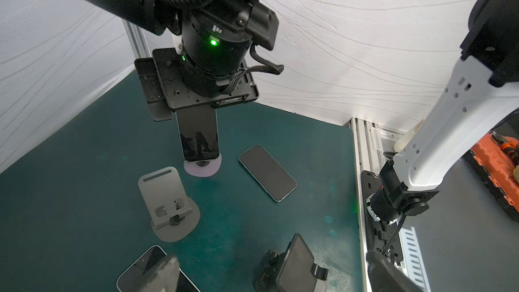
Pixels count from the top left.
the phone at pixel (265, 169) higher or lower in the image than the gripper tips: higher
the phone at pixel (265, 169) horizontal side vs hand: left
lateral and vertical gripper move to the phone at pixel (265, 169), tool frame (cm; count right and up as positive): [-2, -15]
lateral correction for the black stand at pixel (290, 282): right
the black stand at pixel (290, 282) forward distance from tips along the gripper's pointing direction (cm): 9
